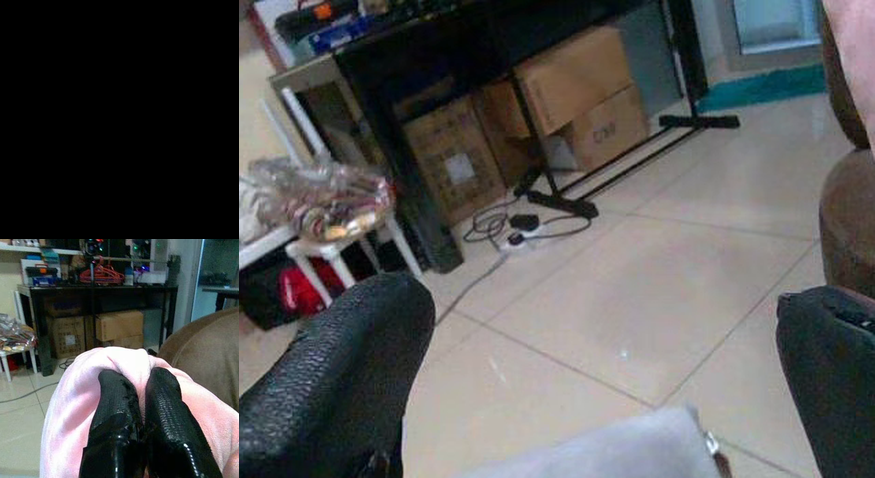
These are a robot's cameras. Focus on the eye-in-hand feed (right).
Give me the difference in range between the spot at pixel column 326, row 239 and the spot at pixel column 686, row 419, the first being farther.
~28.1 inches.
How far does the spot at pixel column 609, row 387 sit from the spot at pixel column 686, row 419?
~10.6 inches.
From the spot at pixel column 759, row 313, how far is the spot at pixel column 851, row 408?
~41.1 inches.
